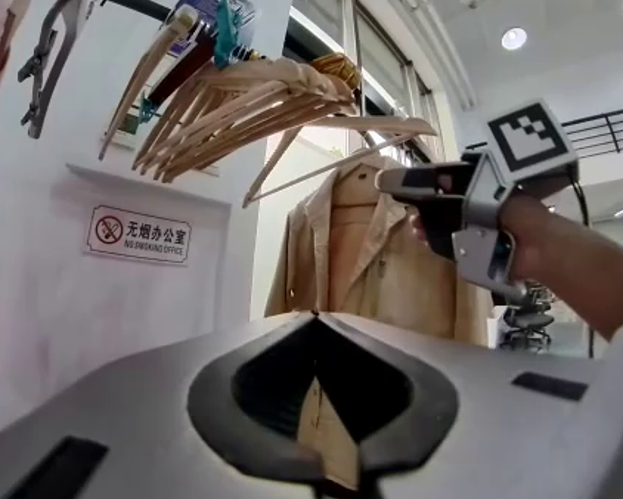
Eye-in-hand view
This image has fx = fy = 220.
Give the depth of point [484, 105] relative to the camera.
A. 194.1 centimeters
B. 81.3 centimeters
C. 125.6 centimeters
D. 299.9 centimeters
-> D
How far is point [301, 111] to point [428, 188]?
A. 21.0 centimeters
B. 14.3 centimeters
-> B
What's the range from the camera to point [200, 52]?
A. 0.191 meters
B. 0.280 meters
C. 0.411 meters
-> A
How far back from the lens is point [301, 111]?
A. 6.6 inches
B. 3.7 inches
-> A
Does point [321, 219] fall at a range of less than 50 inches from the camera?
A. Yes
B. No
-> A
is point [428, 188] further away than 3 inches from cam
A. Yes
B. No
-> A
